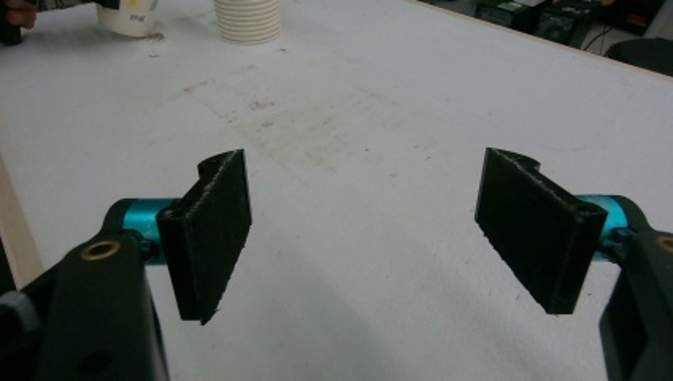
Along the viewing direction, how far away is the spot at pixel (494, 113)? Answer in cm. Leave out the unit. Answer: 29.1
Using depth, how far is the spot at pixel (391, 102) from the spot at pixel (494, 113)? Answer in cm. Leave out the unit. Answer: 8.7
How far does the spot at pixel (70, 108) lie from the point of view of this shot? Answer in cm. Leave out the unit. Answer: 28.8
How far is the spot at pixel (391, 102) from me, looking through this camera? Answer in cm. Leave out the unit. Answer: 30.1
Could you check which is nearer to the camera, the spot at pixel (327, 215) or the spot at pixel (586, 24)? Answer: spot at pixel (327, 215)
